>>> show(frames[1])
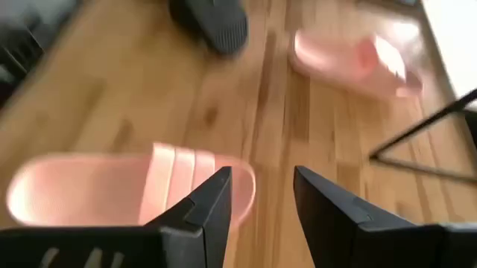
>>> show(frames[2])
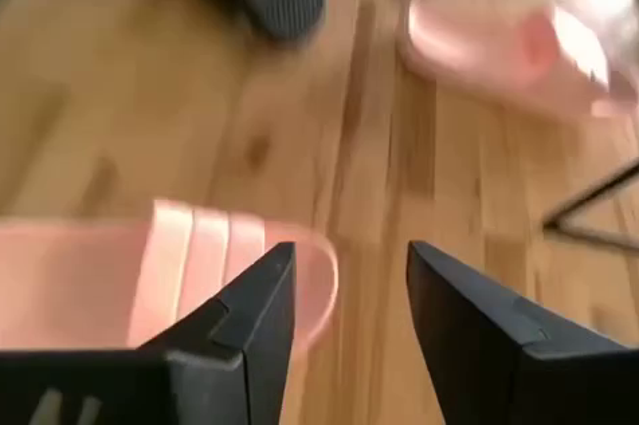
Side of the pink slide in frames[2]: left.
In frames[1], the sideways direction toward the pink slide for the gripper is left.
